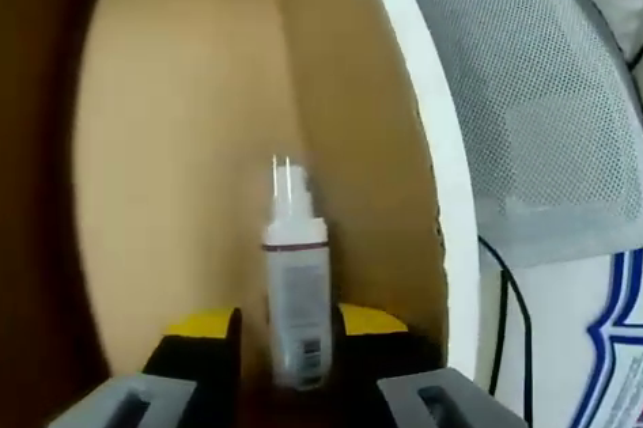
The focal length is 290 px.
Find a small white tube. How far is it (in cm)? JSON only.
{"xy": [297, 237], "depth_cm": 11.5}
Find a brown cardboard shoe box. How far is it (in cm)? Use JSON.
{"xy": [158, 34], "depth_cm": 14.1}
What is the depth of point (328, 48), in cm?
11.2
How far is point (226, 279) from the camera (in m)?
0.131
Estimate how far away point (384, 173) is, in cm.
8.8
